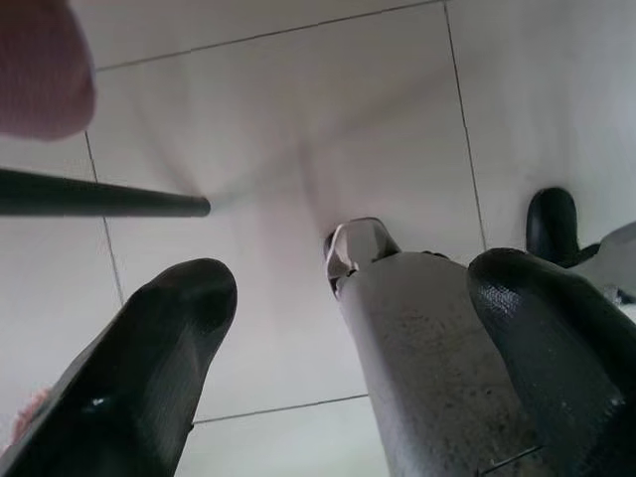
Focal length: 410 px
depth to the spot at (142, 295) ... 3 inches
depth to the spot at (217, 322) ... 4 inches
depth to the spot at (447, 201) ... 24 inches
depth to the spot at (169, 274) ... 3 inches
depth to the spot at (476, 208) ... 24 inches
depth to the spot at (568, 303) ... 3 inches
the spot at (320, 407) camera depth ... 25 inches
